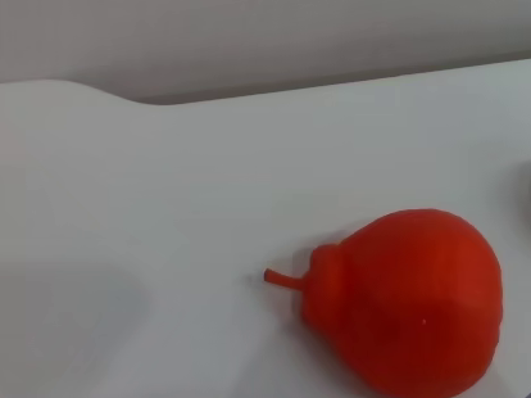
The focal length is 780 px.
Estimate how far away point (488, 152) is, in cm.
44.4
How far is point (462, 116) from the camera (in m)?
0.453
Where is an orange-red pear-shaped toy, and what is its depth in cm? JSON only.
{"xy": [407, 302], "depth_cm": 31.8}
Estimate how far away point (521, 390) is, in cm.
37.3
